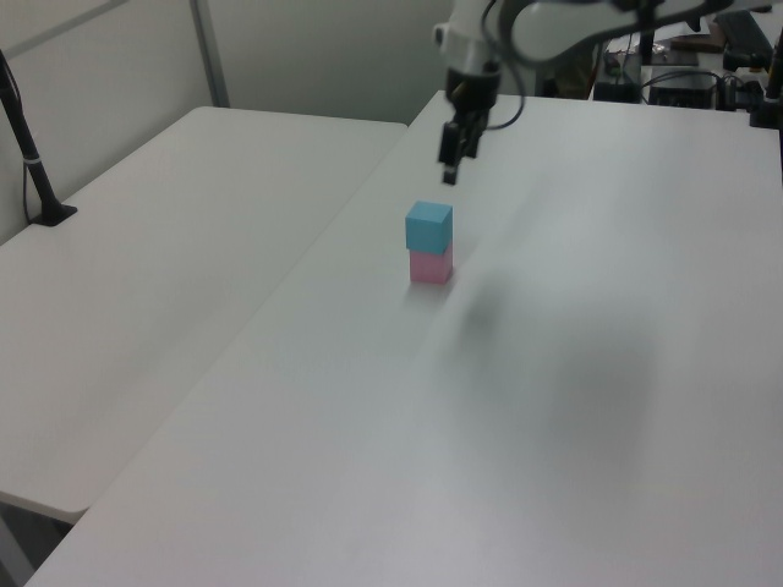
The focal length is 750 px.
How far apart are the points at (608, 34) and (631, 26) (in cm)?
2.6
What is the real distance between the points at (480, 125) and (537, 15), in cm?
27.3
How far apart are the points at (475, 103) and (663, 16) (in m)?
0.279
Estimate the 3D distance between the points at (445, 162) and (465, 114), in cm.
7.0
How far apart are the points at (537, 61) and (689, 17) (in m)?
0.168
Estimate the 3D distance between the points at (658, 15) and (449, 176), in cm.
36.3
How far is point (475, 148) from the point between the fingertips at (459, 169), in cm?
4.7
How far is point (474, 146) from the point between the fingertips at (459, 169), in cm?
4.8
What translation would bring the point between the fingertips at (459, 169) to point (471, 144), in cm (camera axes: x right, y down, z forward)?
2.0, -4.0, 1.6
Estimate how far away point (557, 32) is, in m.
0.842
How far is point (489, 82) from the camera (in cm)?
101.0
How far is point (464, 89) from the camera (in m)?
1.016
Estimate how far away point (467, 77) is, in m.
1.028
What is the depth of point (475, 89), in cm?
101.2
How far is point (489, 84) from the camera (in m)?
1.013
